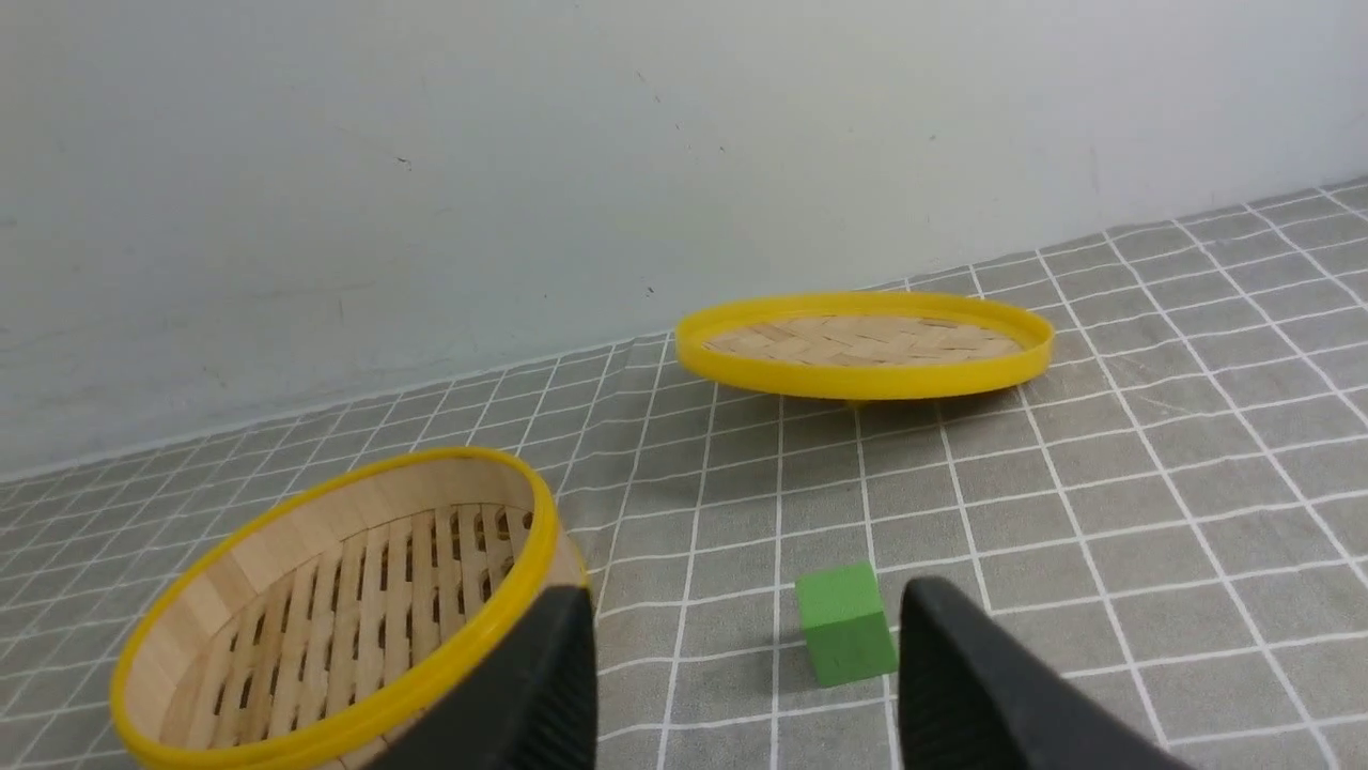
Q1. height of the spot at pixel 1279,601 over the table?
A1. 0.0 cm

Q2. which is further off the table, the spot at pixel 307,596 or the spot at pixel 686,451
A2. the spot at pixel 307,596

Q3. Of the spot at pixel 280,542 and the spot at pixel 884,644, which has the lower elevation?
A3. the spot at pixel 884,644

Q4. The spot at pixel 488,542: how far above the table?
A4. 2.8 cm

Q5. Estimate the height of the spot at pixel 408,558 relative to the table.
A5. 2.6 cm

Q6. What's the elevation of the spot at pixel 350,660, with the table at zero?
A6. 2.8 cm

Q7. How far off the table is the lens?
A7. 30.9 cm

